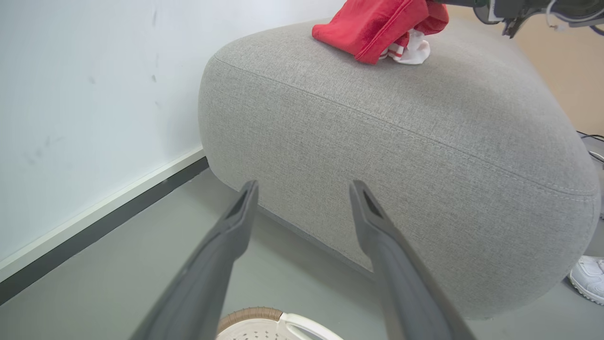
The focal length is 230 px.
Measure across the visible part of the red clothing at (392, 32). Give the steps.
True span: about 16.9 cm
Edge pixels: (312, 32), (437, 32)
Apparent span = 437 - 312 = 125 px
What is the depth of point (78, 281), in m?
0.367
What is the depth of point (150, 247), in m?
0.433
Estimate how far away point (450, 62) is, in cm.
32.0
